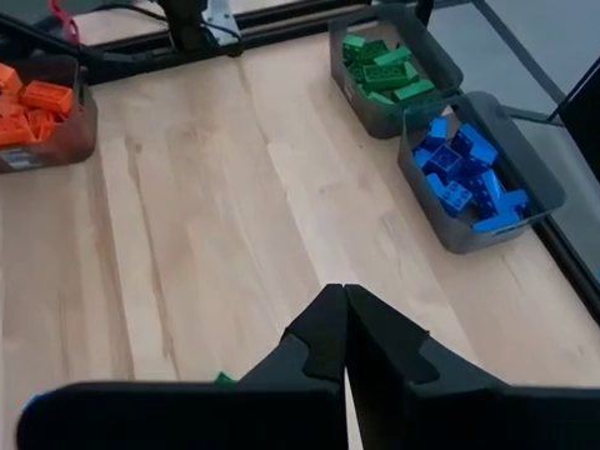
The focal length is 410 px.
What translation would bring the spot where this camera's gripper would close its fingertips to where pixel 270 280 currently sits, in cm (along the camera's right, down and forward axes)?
(-4.9, 5.0, 40.0)

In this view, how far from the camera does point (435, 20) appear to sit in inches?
79.81

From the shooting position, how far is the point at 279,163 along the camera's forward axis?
1.952 ft

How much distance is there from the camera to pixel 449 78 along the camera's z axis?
58.3 centimetres

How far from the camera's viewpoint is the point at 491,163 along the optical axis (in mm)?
525

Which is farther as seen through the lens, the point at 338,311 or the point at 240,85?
the point at 240,85

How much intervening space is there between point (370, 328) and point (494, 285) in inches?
19.26

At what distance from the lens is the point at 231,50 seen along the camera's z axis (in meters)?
0.699

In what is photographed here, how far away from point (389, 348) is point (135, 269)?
502mm

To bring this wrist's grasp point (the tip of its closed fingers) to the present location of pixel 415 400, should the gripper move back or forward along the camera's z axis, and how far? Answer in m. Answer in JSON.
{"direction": "back", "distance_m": 0.053}

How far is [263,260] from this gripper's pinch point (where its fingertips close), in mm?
418

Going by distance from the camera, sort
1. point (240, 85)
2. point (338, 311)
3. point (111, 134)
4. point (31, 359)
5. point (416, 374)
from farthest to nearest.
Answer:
point (240, 85) → point (111, 134) → point (31, 359) → point (338, 311) → point (416, 374)

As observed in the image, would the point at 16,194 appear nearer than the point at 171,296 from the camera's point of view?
No

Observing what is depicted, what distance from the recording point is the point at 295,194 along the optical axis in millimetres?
569

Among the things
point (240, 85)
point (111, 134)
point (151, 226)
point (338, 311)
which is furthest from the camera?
point (240, 85)

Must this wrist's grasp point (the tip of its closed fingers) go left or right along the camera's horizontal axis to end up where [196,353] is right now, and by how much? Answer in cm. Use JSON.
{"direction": "left", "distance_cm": 13.2}

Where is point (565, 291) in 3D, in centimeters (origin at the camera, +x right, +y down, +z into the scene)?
(33.5, 8.4, 49.9)

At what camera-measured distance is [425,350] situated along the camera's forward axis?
0.068 metres

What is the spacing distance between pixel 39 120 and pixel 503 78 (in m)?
1.882

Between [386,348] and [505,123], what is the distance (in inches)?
22.88

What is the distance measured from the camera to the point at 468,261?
1.701 ft

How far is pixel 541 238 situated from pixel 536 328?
125 millimetres

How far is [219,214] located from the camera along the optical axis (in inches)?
21.82

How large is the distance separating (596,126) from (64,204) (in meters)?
1.752

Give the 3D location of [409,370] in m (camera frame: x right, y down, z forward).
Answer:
(0.017, 0.022, 0.061)

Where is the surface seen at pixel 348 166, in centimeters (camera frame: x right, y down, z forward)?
(7.0, -8.5, 59.1)

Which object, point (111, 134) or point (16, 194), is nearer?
point (16, 194)
